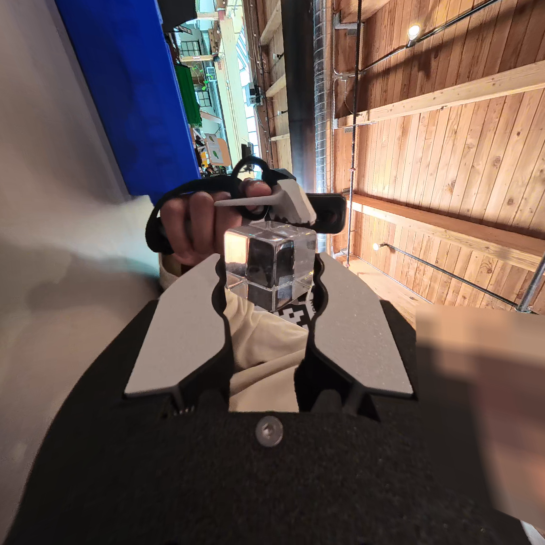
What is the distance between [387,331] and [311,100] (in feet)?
15.55

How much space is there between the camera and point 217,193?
197 mm

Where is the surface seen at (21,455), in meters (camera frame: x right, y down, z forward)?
(-0.116, 0.085, 0.106)

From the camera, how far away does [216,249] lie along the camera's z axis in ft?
0.67

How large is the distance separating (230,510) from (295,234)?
104 millimetres

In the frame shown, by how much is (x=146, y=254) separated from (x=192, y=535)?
14.31 inches

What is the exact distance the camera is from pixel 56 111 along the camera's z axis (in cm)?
20.2

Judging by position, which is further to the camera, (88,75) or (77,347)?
(88,75)

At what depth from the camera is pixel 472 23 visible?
83.09 inches

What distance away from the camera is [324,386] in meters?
0.07

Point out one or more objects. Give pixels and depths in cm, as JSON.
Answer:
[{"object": "blue bin", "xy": [127, 88], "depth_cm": 28.6}]

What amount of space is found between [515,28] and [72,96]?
324.6 centimetres

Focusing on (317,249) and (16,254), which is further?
(317,249)

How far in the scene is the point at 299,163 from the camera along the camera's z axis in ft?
13.92

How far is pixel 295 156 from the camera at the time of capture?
4.20 m

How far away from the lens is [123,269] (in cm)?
25.8

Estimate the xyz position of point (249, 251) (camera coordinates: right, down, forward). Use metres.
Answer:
(-0.012, -0.011, 0.119)

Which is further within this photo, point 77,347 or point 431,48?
point 431,48
